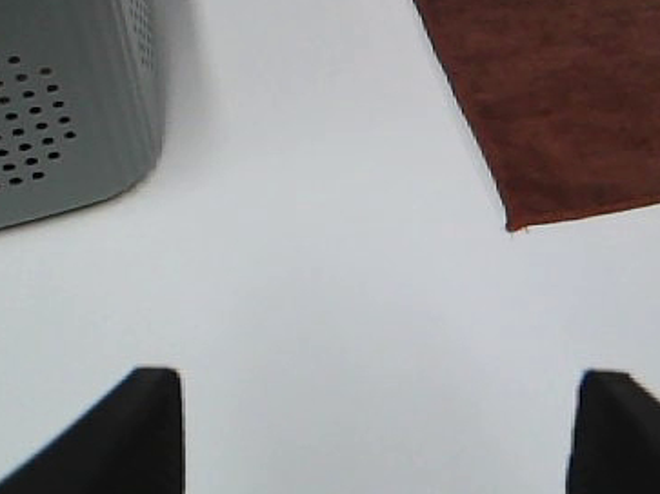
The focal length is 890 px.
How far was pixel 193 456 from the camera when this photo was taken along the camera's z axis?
0.391m

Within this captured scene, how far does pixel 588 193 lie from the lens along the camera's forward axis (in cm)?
46.9

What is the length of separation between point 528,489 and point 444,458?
3.6 centimetres

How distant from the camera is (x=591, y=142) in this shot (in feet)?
1.610

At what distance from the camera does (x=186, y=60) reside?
0.547m

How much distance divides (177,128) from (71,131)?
0.300 ft

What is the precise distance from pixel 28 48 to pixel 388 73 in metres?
0.222

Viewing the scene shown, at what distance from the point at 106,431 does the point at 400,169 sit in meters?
0.397

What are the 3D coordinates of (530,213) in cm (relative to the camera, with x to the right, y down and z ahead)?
(10.4, -1.7, 46.3)

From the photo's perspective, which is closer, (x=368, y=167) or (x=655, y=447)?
(x=655, y=447)

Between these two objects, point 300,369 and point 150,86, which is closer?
point 300,369

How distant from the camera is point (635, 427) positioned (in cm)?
9.9

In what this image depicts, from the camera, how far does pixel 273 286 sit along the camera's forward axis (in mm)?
443

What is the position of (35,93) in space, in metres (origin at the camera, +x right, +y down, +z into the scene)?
(-0.130, -0.068, 0.404)

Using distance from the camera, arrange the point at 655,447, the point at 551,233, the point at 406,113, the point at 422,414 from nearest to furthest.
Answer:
the point at 655,447 < the point at 422,414 < the point at 551,233 < the point at 406,113

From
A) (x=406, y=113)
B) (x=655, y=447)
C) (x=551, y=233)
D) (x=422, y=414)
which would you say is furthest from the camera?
(x=406, y=113)

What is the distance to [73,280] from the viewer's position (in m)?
0.450

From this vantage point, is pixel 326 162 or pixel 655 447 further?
pixel 326 162

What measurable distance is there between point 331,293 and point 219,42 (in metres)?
0.203

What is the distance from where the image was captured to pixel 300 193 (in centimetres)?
47.9

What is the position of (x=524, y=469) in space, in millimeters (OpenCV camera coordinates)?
(82, 93, 379)

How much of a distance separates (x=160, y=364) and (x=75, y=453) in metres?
0.330

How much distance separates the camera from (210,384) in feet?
1.350
